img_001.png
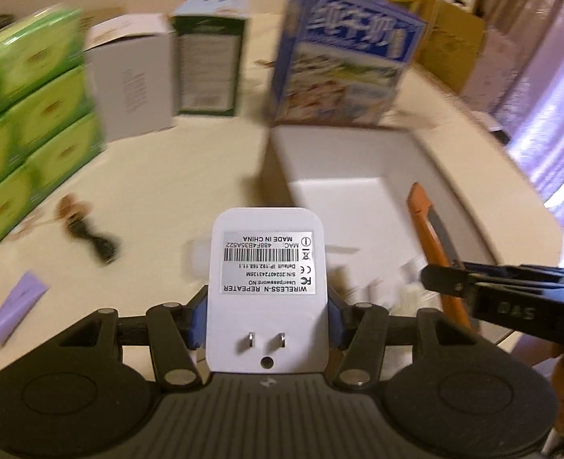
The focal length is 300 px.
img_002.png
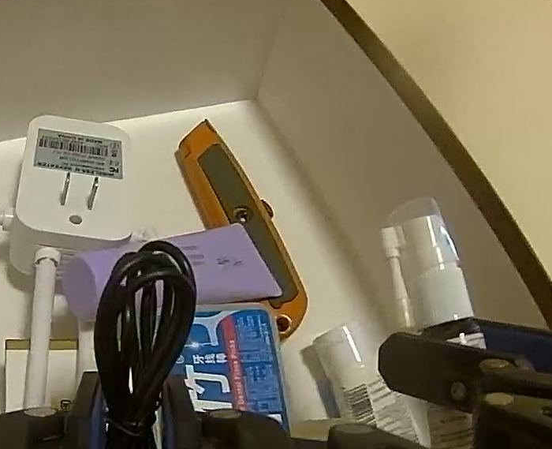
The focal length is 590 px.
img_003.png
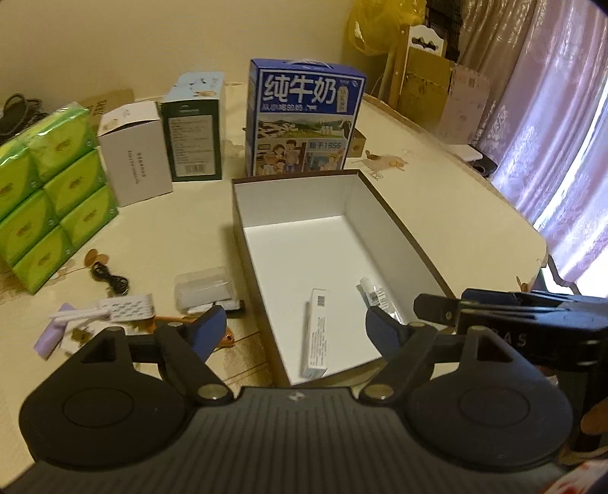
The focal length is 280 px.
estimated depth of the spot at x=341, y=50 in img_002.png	12.4 inches
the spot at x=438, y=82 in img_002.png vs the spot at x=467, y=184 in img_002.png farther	the spot at x=438, y=82 in img_002.png
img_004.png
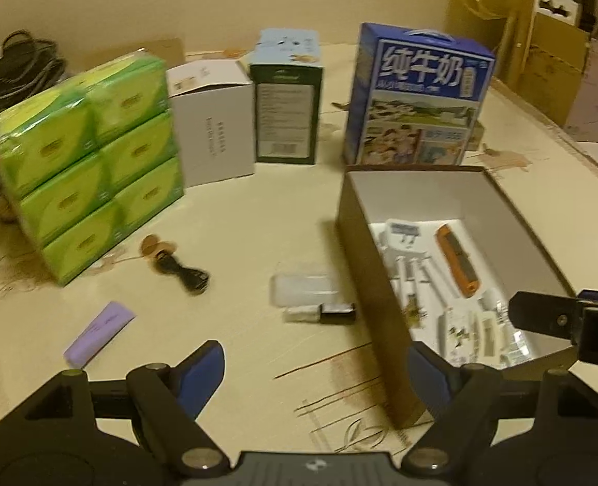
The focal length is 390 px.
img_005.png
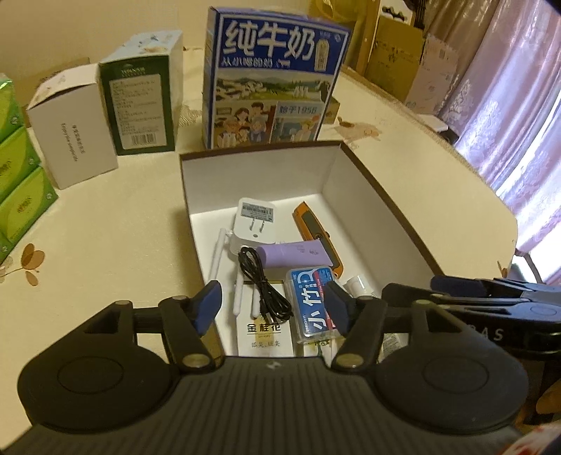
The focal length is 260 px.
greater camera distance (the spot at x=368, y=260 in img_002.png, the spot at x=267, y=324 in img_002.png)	the spot at x=368, y=260 in img_002.png
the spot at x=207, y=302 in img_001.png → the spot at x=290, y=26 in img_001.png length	17.5 inches
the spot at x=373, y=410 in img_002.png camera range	11.0 inches
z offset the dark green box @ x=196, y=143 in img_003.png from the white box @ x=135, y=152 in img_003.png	3.3 inches
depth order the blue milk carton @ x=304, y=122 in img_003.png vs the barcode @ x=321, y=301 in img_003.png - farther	the blue milk carton
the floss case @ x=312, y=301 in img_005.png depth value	10.6 inches
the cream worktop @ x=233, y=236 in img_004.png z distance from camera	23.3 inches
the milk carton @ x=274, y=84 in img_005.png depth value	15.3 inches
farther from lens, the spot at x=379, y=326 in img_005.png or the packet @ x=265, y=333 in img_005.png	the packet @ x=265, y=333 in img_005.png
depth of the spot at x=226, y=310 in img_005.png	12.0 inches
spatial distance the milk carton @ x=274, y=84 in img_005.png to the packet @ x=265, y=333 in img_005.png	14.5 inches
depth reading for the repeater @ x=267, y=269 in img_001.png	5.3 inches
